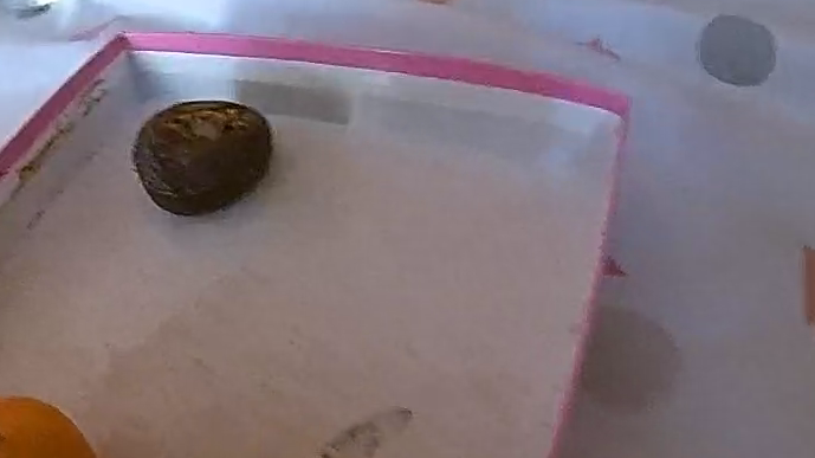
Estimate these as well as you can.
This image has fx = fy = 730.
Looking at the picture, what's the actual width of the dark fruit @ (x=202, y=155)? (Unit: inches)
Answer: 1.7 in
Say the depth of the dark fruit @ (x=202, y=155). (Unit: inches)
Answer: 8.4 in
